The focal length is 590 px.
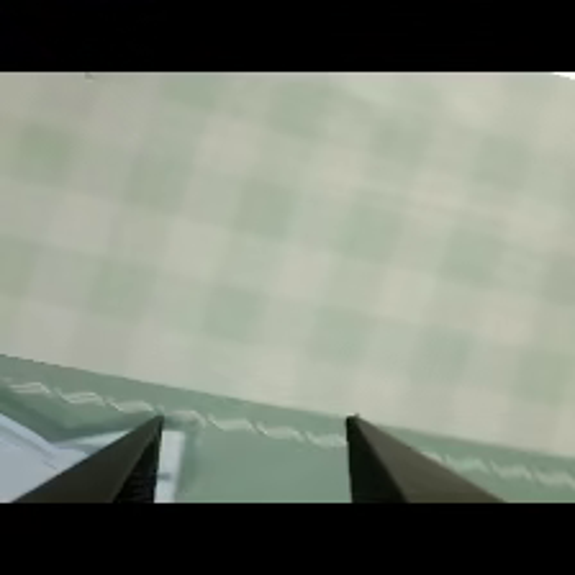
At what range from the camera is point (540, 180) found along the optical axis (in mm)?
441

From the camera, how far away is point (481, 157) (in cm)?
43.5

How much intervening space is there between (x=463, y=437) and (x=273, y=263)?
0.615 feet

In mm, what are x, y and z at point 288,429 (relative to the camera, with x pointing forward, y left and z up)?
(415, -28, -77)

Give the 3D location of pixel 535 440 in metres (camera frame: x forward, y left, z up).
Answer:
(0.435, -0.211, -0.088)

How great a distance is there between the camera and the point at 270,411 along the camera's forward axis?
414 mm

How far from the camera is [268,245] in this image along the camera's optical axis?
0.416 m

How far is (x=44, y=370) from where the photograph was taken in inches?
15.70

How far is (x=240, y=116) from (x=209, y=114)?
0.86 inches

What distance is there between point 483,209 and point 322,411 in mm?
191

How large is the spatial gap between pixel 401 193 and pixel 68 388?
0.896ft

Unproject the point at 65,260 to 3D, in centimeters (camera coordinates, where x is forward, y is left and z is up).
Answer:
(40.1, 12.5, 4.1)

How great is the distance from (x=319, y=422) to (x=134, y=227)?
7.41 inches

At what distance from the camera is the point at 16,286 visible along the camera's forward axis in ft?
1.301

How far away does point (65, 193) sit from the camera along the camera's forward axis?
0.402 m

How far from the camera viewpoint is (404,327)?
1.397 ft

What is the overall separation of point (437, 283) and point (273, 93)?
0.181 metres

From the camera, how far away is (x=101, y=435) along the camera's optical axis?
402mm
